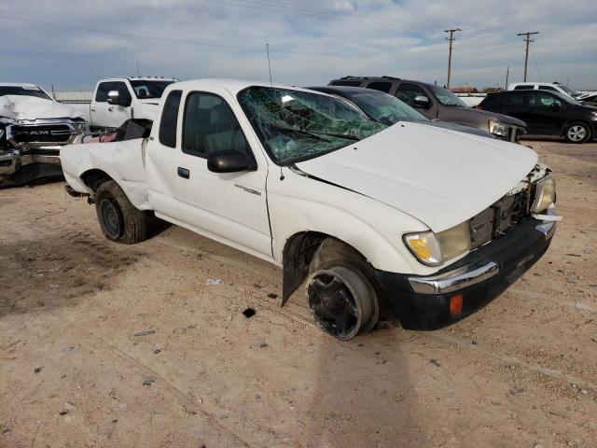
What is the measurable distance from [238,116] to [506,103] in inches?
508

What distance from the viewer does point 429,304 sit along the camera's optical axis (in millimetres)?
2631

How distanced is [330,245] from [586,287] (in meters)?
2.40

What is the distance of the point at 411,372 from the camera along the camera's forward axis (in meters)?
2.91

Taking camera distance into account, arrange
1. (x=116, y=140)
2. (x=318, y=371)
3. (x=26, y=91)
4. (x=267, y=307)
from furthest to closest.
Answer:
1. (x=26, y=91)
2. (x=116, y=140)
3. (x=267, y=307)
4. (x=318, y=371)

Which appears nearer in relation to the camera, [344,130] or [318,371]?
[318,371]

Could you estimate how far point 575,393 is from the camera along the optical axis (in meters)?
2.65

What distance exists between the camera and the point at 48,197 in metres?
7.80

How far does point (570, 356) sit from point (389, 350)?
114 cm

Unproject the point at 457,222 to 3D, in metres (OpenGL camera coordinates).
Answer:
(0.90, 0.01, -2.62)

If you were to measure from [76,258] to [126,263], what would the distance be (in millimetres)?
614

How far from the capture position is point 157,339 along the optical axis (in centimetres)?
331

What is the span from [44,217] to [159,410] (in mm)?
4959

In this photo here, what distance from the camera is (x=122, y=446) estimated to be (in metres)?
2.36

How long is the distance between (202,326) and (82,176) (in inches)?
115

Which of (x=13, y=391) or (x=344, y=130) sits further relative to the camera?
(x=344, y=130)

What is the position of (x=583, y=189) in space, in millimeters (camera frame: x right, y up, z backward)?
(4580, 547, -7461)

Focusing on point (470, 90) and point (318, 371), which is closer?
point (318, 371)

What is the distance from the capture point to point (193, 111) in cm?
394

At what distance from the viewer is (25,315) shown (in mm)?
3666

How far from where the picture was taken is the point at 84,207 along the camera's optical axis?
704 centimetres

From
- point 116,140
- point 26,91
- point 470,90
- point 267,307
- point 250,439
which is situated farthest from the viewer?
point 470,90

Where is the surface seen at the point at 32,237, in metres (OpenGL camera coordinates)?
(-3.22, -0.16, -5.61)
